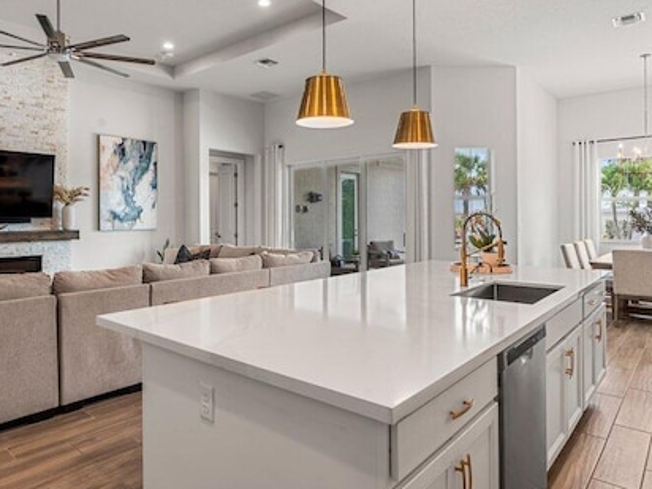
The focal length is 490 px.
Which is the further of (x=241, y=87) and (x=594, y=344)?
(x=241, y=87)

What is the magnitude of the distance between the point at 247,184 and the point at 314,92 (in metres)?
6.40

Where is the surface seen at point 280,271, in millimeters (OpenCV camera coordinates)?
(-445, 251, 4750)

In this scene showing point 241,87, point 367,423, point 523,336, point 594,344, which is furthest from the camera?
point 241,87

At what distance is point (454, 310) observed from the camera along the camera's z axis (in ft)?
6.74

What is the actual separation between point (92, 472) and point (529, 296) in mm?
2435

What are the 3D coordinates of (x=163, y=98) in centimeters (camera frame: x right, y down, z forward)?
(-251, -226, 734)

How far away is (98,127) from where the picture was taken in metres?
6.59

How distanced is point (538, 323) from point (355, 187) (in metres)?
5.66

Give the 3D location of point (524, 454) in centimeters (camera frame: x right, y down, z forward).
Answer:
(72, 77, 189)

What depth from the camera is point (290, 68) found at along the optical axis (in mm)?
6330

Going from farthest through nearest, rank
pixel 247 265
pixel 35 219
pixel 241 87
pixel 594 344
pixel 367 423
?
pixel 241 87, pixel 35 219, pixel 247 265, pixel 594 344, pixel 367 423

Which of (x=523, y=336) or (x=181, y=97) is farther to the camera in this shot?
(x=181, y=97)

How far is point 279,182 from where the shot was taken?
8187 mm

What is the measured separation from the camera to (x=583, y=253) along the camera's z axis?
6.32m

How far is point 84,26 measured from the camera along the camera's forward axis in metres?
5.12

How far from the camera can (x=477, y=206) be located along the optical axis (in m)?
6.60

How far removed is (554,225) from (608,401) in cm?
527

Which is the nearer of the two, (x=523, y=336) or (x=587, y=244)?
(x=523, y=336)

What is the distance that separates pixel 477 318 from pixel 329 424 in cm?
90

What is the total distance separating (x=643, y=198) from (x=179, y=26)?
23.7 feet

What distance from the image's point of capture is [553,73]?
673 centimetres

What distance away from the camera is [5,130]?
561 cm
